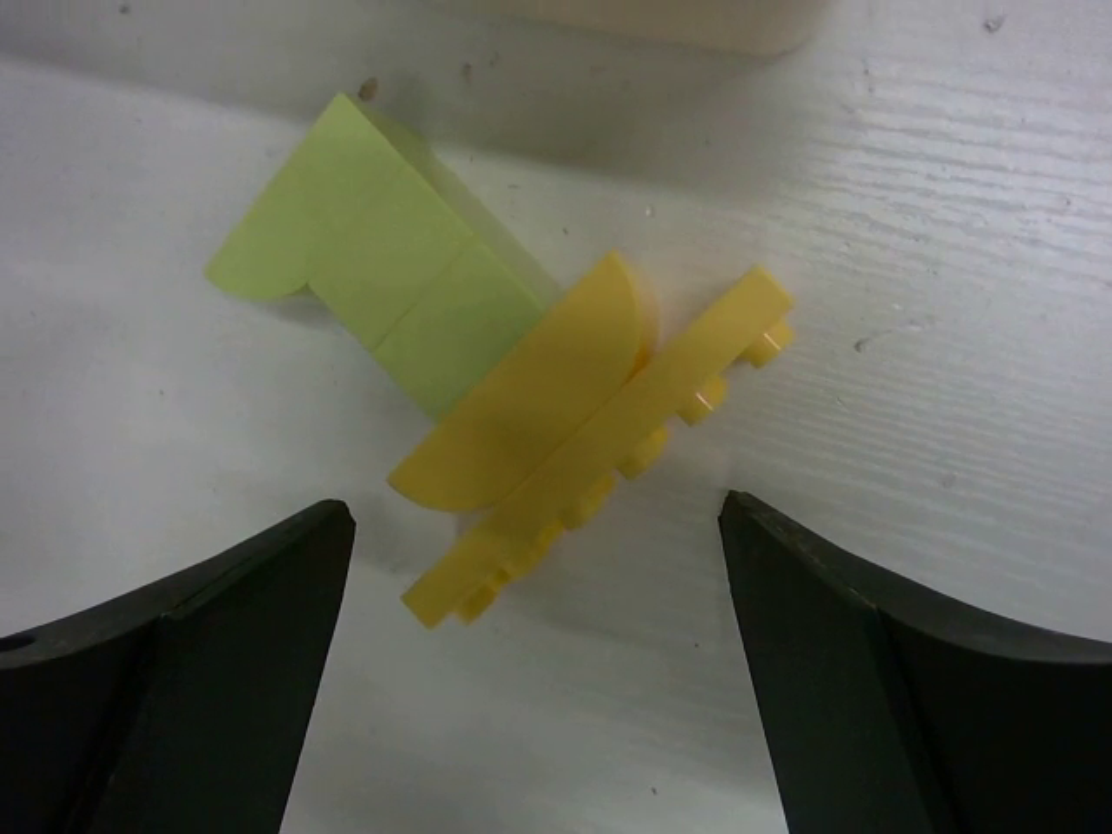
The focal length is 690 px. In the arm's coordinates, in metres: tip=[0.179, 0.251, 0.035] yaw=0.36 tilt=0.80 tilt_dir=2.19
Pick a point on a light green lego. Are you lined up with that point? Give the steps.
Light green lego: pixel (360, 221)
Where the gripper would land if it went straight down: (535, 510)
Error right in the picture ~ -0.027 m
Error up in the picture ~ 0.059 m
Picture right, in the arm's axes = (cos(yaw), sin(yaw)) = (cos(0.36), sin(0.36)) = (0.936, 0.352)
Picture up, in the arm's axes = (-sin(yaw), cos(yaw)) = (-0.352, 0.936)
Move = error right * picture right + error up * picture up = -0.027 * (0.936, 0.352) + 0.059 * (-0.352, 0.936) = (-0.046, 0.046) m
Target = tip + move = (0.179, 0.251) + (-0.046, 0.046) = (0.133, 0.297) m
Distance to move = sqrt((-0.046)**2 + 0.046**2) = 0.065 m
Lined up (within 0.02 m)? 0.065 >= 0.02, so no
